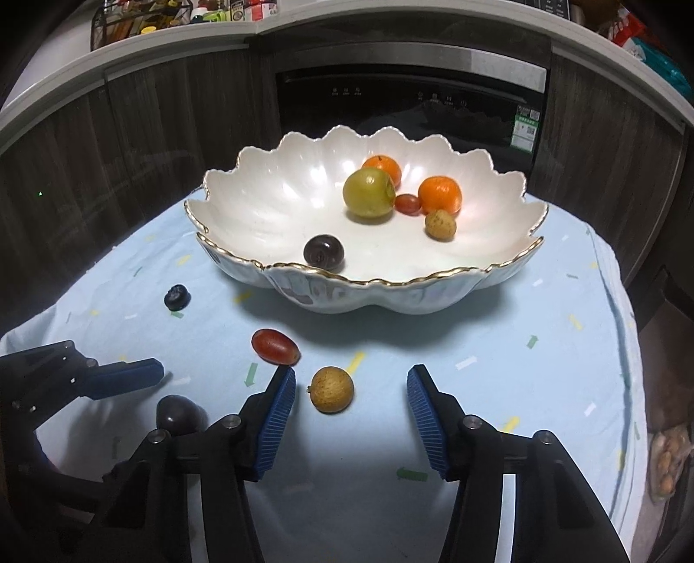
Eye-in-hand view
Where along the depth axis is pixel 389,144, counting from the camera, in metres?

0.286 m

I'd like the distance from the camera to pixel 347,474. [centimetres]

10.4 cm

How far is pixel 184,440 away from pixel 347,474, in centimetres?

7.5 cm

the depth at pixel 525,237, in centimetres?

13.9 cm

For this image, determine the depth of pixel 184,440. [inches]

2.6 in

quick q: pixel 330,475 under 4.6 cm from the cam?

No

